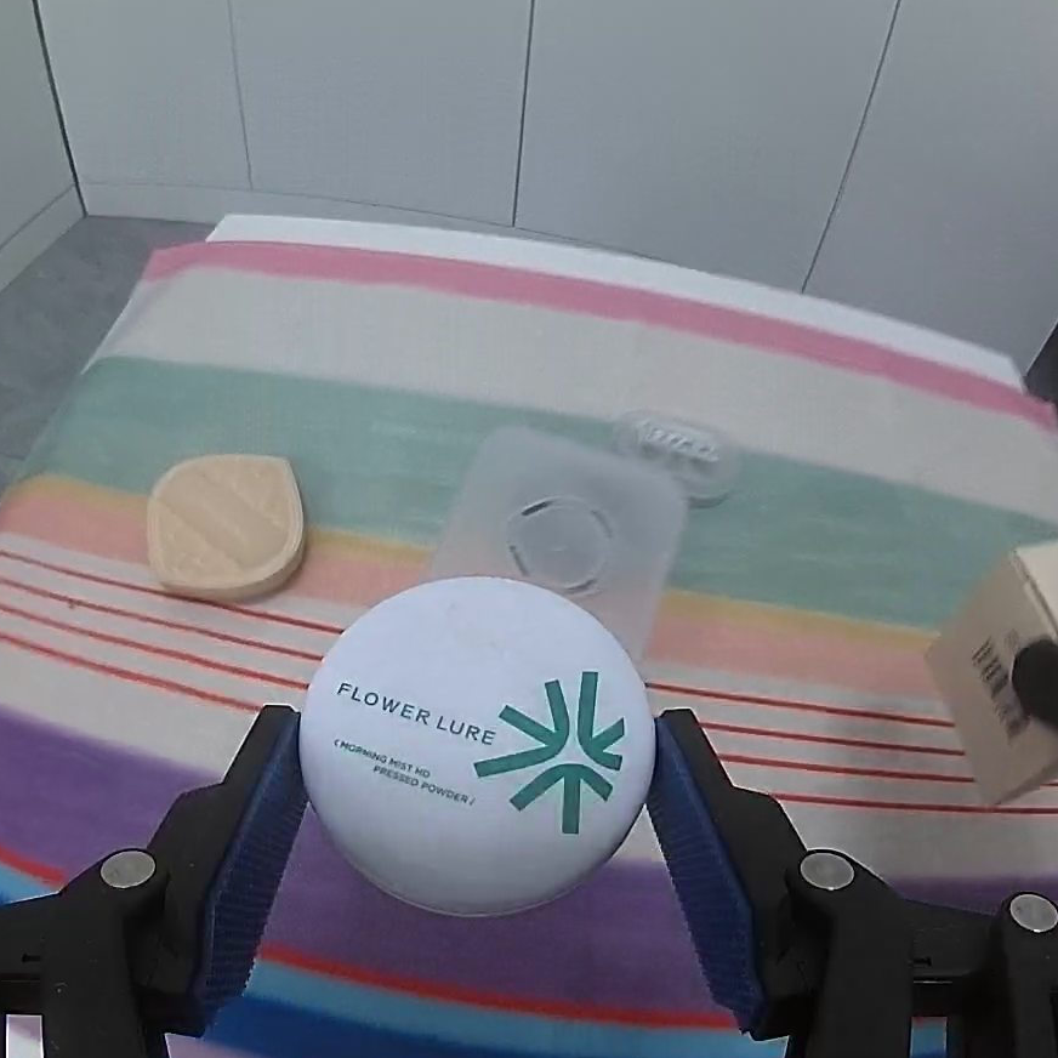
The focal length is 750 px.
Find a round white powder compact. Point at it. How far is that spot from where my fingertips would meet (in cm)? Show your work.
Where the fingertips would meet: at (469, 731), depth: about 13.1 cm
Round white powder compact: at (477, 749), depth: about 10.6 cm
Forward = object depth - fingertip depth = 10.6 - 13.1 = -2.5 cm
Right of the fingertips: about 0.1 cm
Down from the fingertips: about -0.4 cm
Straight-line distance = sqrt(forward^2 + right^2 + down^2) = sqrt((-2.5)^2 + 0.1^2 + (-0.4)^2) = 2.5 cm
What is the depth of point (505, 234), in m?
1.16
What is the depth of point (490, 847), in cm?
9.9
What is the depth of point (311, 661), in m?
0.26
